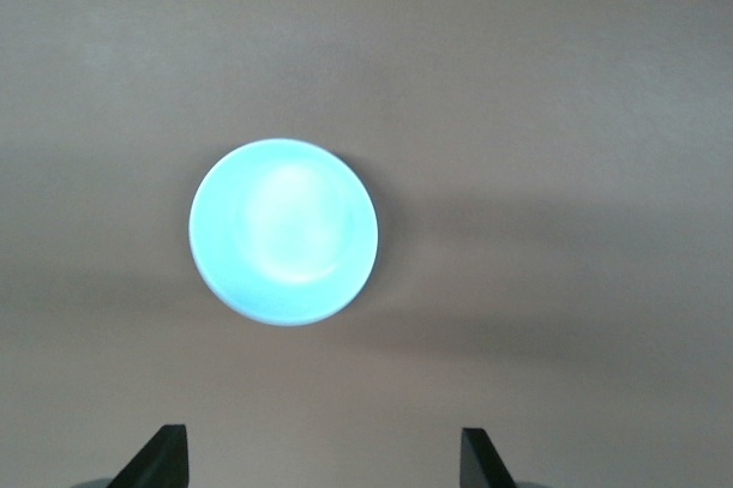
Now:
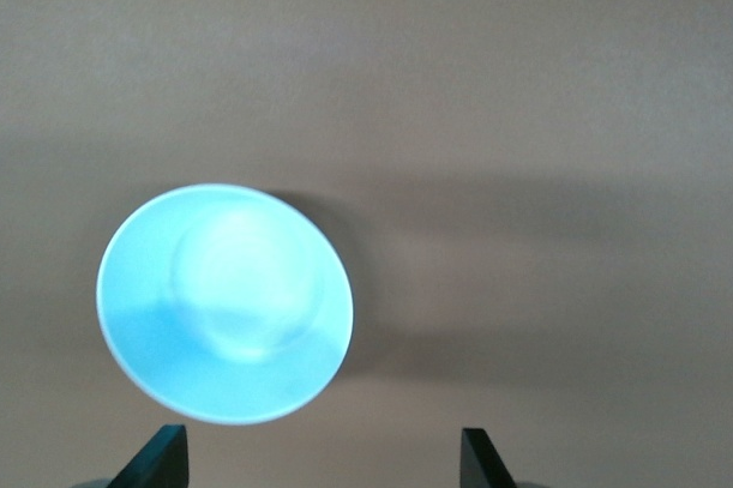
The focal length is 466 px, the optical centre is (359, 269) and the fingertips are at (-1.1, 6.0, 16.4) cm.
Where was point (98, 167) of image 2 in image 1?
[186, 131]
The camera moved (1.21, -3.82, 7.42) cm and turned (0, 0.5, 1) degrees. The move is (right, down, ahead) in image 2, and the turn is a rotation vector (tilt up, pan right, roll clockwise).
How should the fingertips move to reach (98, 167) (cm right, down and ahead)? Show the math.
Same point in image 1: (186, 131)
Lens distortion: small
Without the rotation = (186, 131) rotated by (0, -0.5, -1) degrees = (179, 134)
Shift in x = 179 - 98 = 81 px
Pixels from centre = 179 - 359 = -180 px
Depth = (focal length · move right - pixels from centre · move ahead) / shift = (466 · 1.21 - (-180) · 7.42) / 81 = (563.86 - (-1335.6)) / 81 = 1899.46 / 81 = 23.5 cm
Right of the camera = (x - centre x) · depth / focal length = (98 - 359) · 23.5 / 466 = -13.2 cm
Down from the camera = (y - centre y) · depth / focal length = (167 - 269) · 23.5 / 466 = -5.1 cm
Offset = (right, down, depth) - fingertips = (-13.2, -5.1, 23.5) - (-1.1, 6.0, 16.4) = (-12.1, -11.1, 7.1) cm
Would the fingertips close on that exact spot? no
